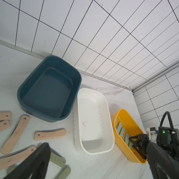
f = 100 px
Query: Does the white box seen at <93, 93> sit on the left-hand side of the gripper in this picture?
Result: yes
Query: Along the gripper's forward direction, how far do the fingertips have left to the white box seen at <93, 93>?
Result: Roughly 0.363 metres ahead of the tips.
